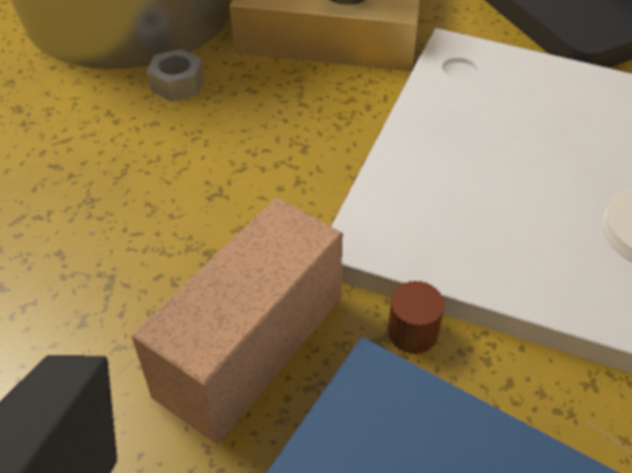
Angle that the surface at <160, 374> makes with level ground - 90°
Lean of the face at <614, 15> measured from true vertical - 90°
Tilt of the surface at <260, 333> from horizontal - 89°
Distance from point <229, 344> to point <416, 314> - 2.9 inches
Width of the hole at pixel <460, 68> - 0.8 inches
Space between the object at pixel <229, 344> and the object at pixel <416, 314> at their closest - 0.9 inches
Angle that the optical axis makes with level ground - 50°
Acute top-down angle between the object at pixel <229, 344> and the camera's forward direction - 36°
